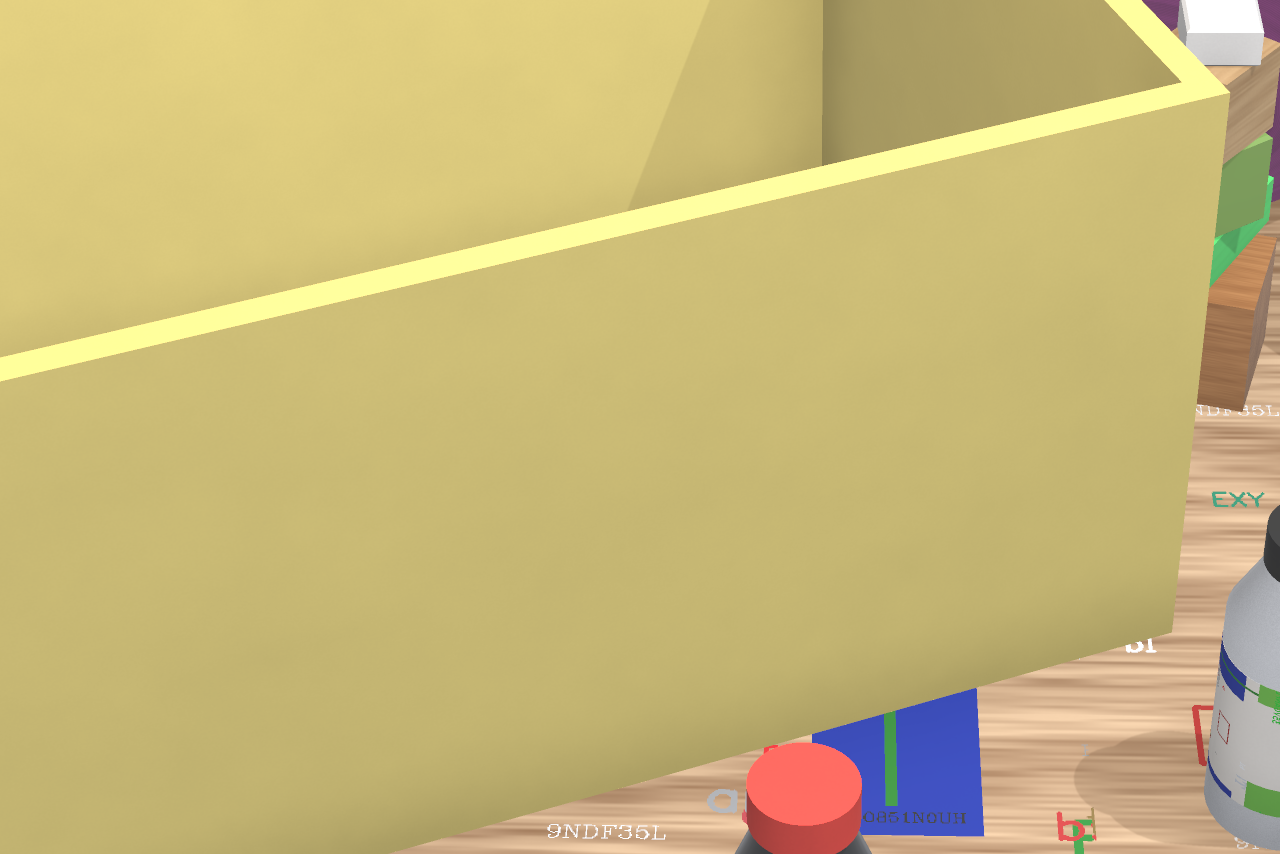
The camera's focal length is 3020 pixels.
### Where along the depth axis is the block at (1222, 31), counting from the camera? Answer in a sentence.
The block at (1222, 31) sits 104.8 cm from the camera.

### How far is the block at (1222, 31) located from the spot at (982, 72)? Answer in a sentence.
Between the block at (1222, 31) and the spot at (982, 72), the distance is 8.4 cm.

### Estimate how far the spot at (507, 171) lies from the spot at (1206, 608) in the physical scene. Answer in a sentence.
Measured point to point, the spot at (1206, 608) and the spot at (507, 171) are 32.9 cm apart.

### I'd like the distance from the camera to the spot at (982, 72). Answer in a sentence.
The spot at (982, 72) lies at roughly 105.4 cm from the camera.

